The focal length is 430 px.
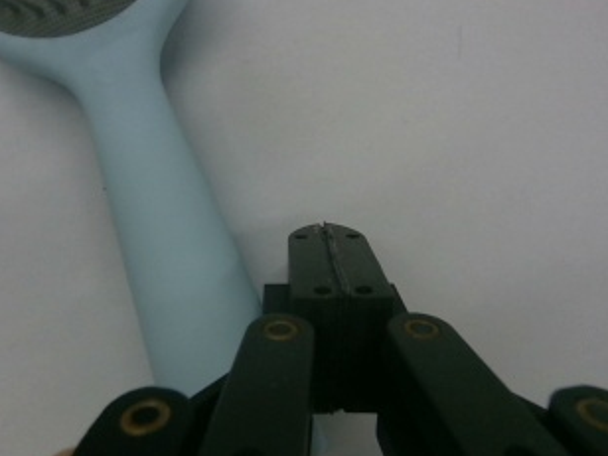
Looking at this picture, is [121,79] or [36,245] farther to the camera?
[36,245]

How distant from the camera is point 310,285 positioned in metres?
0.079

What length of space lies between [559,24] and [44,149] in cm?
15.5

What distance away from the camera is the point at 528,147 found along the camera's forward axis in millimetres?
123

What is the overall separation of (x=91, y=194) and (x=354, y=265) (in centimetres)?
7.6

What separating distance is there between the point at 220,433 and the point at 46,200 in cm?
9.4

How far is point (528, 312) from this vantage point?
0.373 feet

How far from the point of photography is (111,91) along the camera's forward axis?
0.090m

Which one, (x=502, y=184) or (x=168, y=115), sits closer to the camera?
(x=168, y=115)

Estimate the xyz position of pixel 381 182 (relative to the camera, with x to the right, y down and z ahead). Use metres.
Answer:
(0.021, -0.012, 0.119)

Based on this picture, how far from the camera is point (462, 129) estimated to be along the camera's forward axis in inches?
4.86

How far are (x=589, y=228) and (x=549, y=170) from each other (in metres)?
0.019

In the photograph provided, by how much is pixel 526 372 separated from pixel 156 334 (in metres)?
0.091

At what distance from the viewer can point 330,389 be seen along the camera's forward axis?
81mm

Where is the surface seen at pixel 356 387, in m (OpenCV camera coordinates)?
(0.010, 0.030, 0.081)

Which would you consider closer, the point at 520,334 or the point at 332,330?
the point at 332,330

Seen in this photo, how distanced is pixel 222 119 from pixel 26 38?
0.053 meters

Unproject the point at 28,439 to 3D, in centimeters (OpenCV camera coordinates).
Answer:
(-6.8, 5.2, 10.2)

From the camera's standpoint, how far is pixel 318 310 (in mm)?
76

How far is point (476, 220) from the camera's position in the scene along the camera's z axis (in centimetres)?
11.8

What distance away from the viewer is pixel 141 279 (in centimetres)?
9.4
